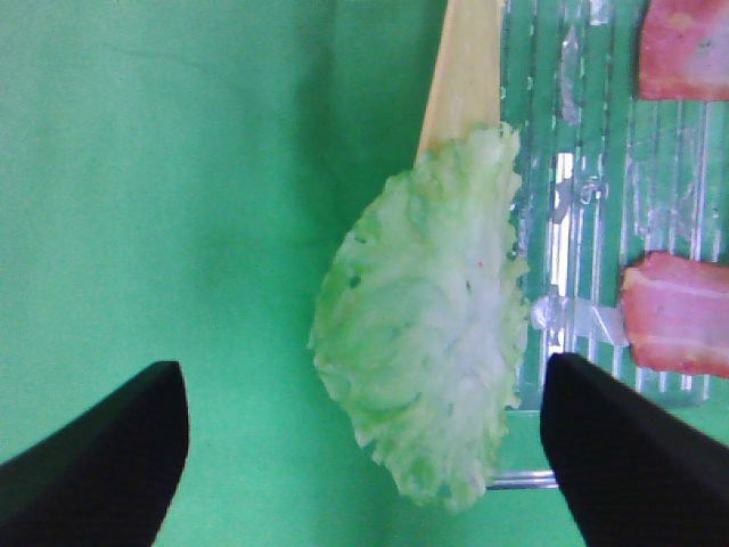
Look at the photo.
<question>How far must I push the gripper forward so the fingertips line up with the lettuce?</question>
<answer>4.4 centimetres</answer>
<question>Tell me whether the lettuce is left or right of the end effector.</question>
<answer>Right</answer>
